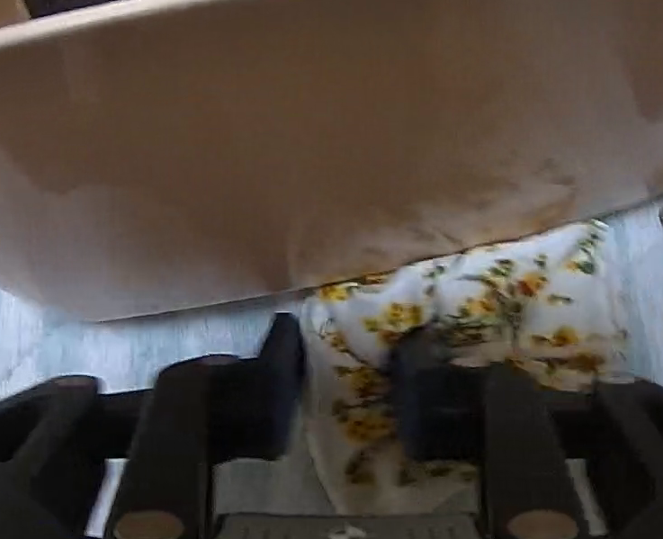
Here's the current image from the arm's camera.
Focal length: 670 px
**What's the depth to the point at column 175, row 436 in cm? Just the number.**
8.2

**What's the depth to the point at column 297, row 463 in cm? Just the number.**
14.8

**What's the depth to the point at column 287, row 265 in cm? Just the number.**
13.3

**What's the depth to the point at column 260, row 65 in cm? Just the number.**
6.4

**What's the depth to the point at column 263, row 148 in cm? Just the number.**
8.2

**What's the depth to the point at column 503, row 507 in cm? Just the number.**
6.8

